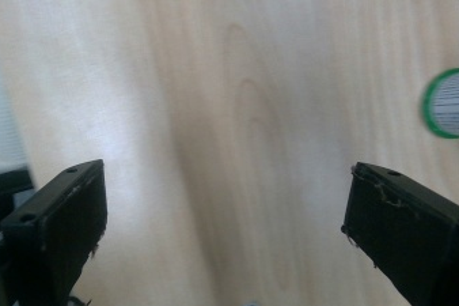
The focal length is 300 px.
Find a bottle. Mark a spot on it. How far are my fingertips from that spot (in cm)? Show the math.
Where the fingertips would meet: at (219, 180), depth ≈ 11.2 cm
Bottle: at (456, 102), depth ≈ 15.0 cm
Forward = object depth - fingertip depth = 15.0 - 11.2 = 3.8 cm
Right of the fingertips ≈ 12.4 cm
Down from the fingertips ≈ -3.7 cm
Distance = √(forward² + right² + down²) = √(3.8² + 12.4² + (-3.7)²) = 13.5 cm
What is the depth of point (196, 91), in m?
0.160
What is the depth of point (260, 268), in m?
0.176
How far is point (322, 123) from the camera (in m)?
0.166
